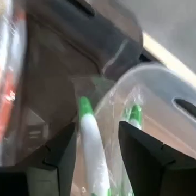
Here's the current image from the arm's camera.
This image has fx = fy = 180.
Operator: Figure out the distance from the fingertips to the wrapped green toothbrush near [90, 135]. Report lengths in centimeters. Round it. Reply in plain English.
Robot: 1 centimetre away.
